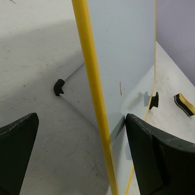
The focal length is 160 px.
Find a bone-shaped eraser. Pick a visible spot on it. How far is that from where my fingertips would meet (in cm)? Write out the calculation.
Where the fingertips would meet: at (81, 117), depth: about 14.9 cm
Bone-shaped eraser: at (184, 104), depth: about 44.6 cm
Forward = object depth - fingertip depth = 44.6 - 14.9 = 29.7 cm
Right of the fingertips: about 28.0 cm
Down from the fingertips: about -0.2 cm
Total distance = sqrt(forward^2 + right^2 + down^2) = sqrt(29.7^2 + 28.0^2 + (-0.2)^2) = 40.8 cm
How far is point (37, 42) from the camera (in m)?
0.241
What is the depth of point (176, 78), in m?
0.577
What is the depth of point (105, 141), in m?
0.112
